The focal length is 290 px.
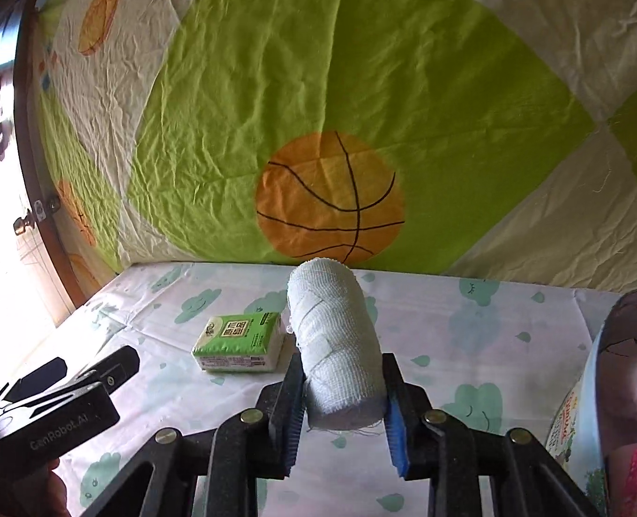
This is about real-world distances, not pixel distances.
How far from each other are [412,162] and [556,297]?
18.9 cm

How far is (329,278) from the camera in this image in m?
0.129

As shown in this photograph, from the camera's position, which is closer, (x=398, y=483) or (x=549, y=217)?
(x=398, y=483)

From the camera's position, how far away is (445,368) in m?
0.179

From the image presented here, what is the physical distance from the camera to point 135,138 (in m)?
0.295

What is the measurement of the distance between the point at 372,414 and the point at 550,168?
233mm

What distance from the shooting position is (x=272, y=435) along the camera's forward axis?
0.070 metres

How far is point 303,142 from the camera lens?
232 millimetres

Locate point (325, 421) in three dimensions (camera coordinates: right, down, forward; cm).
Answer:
(0.2, 5.6, 8.8)

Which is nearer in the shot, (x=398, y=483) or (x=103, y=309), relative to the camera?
(x=398, y=483)

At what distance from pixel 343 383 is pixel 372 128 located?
18.9 cm

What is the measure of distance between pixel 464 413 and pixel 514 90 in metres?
0.230

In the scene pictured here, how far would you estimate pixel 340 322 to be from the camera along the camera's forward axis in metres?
0.109

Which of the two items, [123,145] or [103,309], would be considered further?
[103,309]

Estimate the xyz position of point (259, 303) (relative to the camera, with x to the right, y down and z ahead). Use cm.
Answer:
(-6.3, 4.7, 30.0)

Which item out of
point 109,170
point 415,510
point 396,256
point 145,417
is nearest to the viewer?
point 415,510

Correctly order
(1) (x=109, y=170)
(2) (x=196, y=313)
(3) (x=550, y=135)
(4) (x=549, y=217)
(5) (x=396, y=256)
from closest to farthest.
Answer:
(3) (x=550, y=135) → (4) (x=549, y=217) → (5) (x=396, y=256) → (2) (x=196, y=313) → (1) (x=109, y=170)

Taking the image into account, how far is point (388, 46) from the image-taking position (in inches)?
6.50

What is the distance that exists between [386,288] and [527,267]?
150 mm

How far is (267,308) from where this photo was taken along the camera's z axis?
0.947ft

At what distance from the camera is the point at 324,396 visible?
3.48 inches

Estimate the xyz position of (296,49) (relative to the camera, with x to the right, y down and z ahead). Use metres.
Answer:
(-0.022, -0.170, 0.188)
